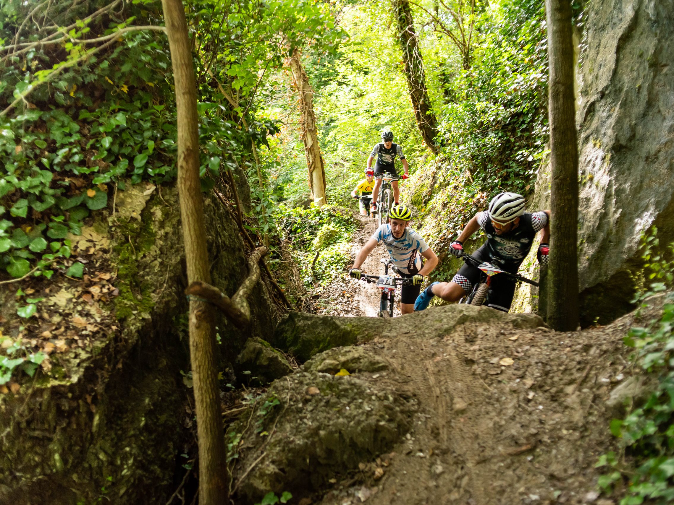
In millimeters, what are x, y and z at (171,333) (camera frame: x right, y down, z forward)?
(-1455, 711, 3627)

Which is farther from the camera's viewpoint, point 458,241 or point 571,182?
point 458,241

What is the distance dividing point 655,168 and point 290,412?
14.8ft

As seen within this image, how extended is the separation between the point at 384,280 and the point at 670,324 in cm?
408

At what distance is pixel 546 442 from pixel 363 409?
1290 mm

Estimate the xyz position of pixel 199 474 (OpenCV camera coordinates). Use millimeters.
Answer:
(-950, 1532, 2847)

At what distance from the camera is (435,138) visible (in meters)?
12.3

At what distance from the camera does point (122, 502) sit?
9.23ft

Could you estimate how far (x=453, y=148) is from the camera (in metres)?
11.0

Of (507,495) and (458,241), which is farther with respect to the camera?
(458,241)

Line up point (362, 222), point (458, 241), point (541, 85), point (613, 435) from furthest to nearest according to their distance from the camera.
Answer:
point (362, 222)
point (541, 85)
point (458, 241)
point (613, 435)

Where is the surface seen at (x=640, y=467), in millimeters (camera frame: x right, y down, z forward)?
(1535, 1090, 2144)

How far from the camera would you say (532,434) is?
2.94 meters

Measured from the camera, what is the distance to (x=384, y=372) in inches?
153

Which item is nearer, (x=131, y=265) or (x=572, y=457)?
(x=572, y=457)

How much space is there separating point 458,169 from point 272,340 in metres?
7.21

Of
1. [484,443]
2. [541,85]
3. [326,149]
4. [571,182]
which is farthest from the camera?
[326,149]

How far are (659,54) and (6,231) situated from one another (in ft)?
20.9

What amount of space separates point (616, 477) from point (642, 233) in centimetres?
321

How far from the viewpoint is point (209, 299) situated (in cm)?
278

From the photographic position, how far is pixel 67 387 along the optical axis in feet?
8.95

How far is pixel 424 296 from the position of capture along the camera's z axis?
639 centimetres

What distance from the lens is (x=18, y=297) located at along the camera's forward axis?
292 cm
